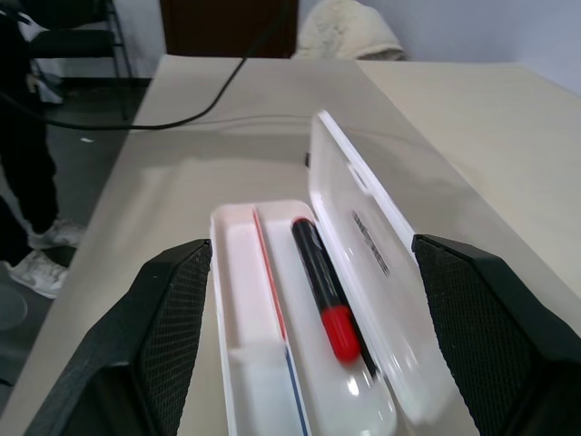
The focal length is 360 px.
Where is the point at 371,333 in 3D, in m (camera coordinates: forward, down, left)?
(0.222, 0.072, -0.054)

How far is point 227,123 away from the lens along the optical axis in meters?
0.450

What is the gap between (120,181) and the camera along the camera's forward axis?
13.89 inches

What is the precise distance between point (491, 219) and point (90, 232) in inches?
14.65

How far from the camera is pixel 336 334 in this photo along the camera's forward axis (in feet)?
0.731

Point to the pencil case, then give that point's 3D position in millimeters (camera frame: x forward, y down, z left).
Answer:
(273, 301), at (258, 59, 8)

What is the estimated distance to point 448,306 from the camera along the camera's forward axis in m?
0.083

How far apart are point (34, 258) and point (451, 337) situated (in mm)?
1202

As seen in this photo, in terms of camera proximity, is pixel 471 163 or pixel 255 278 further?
pixel 471 163

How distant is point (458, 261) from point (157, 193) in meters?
0.307

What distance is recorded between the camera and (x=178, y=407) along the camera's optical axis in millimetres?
72

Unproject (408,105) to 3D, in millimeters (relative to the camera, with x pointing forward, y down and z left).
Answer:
(546, -173, -188)

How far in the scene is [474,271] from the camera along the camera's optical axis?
73 millimetres

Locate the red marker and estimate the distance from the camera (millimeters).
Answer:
(326, 286), 247 millimeters

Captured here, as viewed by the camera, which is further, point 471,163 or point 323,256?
point 471,163

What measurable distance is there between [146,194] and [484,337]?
0.322 m

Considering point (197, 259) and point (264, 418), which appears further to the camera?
point (264, 418)

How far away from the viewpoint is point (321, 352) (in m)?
0.231

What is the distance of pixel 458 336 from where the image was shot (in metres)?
0.077
